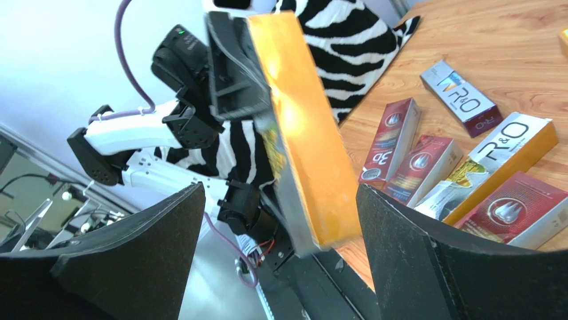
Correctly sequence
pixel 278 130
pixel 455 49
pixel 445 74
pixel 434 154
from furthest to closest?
1. pixel 455 49
2. pixel 445 74
3. pixel 434 154
4. pixel 278 130

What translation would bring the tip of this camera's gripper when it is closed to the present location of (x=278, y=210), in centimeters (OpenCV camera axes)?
(-0.3, 10.6, 53.9)

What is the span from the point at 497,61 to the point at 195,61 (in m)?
0.53

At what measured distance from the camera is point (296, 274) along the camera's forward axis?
518 mm

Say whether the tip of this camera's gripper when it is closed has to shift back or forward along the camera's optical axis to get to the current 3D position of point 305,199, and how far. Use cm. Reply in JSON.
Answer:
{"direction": "forward", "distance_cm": 2.6}

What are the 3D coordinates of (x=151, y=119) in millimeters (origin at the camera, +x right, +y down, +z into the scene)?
(-194, -59, 428)

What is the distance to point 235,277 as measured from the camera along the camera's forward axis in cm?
63.6

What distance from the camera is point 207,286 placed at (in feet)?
2.26

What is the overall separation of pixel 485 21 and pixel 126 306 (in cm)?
77.9

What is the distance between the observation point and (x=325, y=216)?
0.567 feet

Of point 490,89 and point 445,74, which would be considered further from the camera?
point 445,74

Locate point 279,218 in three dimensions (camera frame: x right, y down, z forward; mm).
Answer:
(-3, 139, 666)

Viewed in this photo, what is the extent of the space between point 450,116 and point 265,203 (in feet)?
1.50

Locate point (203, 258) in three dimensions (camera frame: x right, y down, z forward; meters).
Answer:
(-0.213, 0.274, 0.788)

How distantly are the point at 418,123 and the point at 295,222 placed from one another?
0.45m

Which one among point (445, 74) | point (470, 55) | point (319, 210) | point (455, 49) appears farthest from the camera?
point (455, 49)

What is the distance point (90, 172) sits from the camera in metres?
0.52

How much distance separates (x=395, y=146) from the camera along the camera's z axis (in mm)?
497

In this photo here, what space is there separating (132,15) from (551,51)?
844mm

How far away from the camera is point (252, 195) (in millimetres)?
579

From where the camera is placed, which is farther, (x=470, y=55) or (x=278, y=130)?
(x=470, y=55)

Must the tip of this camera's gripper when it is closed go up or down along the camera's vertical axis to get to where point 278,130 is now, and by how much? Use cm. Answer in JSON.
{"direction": "up", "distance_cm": 3.6}

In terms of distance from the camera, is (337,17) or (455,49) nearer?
(455,49)

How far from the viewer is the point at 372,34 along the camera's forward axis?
0.72m

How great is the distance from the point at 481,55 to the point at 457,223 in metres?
0.39

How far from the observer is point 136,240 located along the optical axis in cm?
8.3

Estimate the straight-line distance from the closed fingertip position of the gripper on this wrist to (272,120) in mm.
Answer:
70
